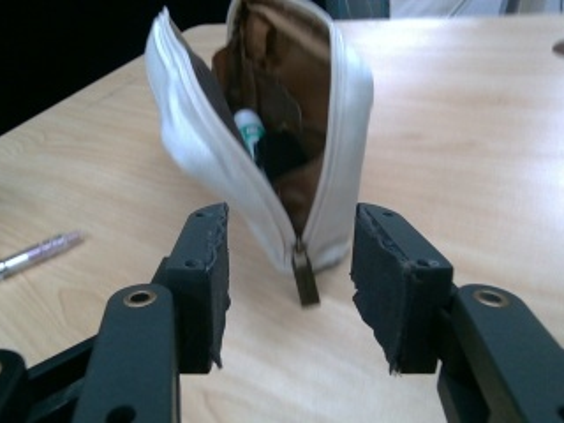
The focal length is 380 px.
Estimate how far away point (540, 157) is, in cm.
23.4
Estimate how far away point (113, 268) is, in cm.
24.5
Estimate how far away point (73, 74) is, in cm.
99.7
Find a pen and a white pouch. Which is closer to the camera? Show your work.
Pen: pixel (57, 244), depth ≈ 26.7 cm
White pouch: pixel (288, 73), depth ≈ 23.7 cm
Compare the depths: 23.7 < 26.7
Closer to the camera: white pouch
